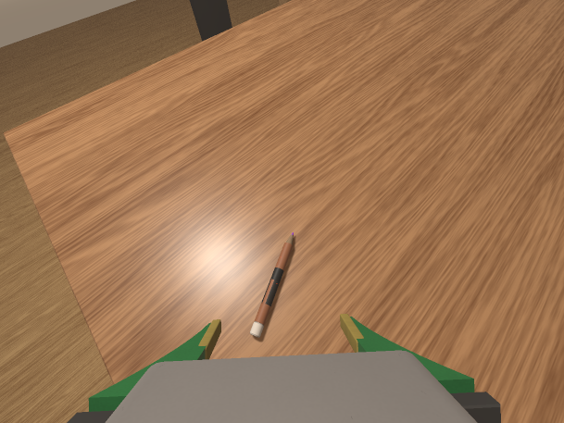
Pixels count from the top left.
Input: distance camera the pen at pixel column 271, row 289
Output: 9.1 inches.
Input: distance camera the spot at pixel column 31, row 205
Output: 53.0 inches.
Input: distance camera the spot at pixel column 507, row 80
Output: 15.7 inches.
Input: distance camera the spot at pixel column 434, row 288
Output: 9.0 inches.
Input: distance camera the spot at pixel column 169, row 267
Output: 10.3 inches.
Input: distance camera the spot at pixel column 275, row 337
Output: 8.5 inches.
